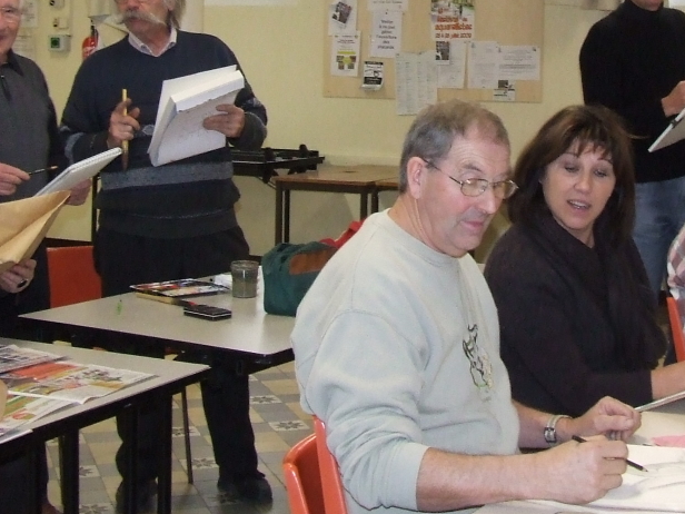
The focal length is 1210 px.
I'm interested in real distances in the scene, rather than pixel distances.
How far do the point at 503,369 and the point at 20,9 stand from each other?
2091 mm

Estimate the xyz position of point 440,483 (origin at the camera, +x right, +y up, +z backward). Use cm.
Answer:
(13, -31, -163)

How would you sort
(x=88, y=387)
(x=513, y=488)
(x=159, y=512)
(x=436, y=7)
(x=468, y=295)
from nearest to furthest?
(x=513, y=488) → (x=468, y=295) → (x=88, y=387) → (x=159, y=512) → (x=436, y=7)

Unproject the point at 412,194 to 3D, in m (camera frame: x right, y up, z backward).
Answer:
(0.11, 0.10, -1.86)

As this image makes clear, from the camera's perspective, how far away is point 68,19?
848cm

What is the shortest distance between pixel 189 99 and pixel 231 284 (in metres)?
0.57

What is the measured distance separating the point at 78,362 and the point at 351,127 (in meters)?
5.07

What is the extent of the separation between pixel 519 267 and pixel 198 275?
1.65m

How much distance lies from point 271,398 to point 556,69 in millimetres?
2859

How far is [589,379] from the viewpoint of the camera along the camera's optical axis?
228 centimetres

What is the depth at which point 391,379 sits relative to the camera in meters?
1.67

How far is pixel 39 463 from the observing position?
2.81m

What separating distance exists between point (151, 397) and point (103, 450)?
198 cm

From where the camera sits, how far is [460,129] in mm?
1827

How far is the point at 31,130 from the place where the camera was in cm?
355

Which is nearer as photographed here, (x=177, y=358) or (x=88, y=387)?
(x=88, y=387)

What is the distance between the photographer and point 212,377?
2909 mm

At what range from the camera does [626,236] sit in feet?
8.46

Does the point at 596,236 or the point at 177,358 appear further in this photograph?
the point at 177,358

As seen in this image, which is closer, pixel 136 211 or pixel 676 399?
pixel 676 399

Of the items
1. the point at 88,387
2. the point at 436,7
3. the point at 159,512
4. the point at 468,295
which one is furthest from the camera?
the point at 436,7

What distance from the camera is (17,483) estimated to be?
298 centimetres

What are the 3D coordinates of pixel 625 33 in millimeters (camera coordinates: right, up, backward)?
(1000, 789, -4235)
